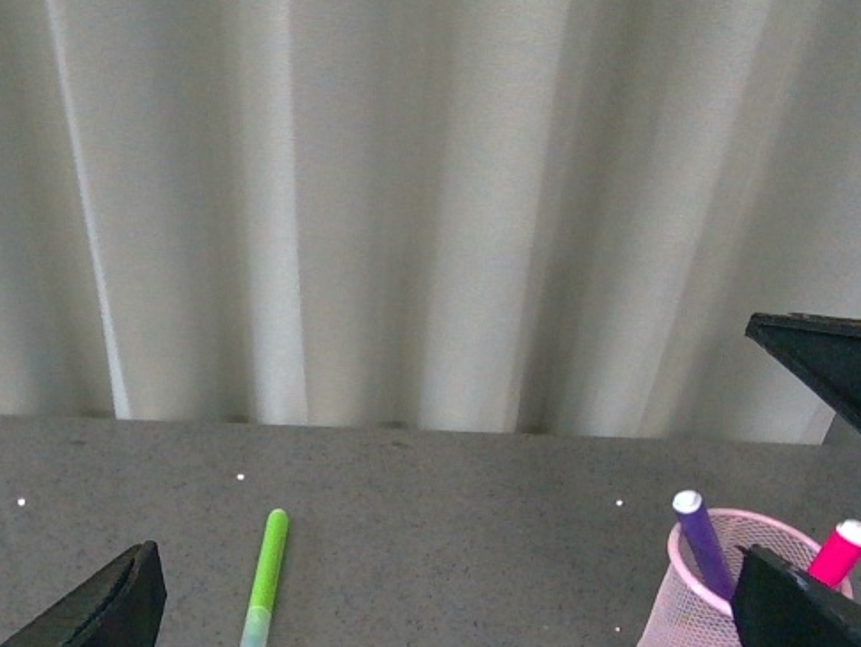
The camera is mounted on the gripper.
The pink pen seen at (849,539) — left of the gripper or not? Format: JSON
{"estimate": false}
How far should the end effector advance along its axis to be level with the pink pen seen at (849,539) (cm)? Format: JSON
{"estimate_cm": 16.3}
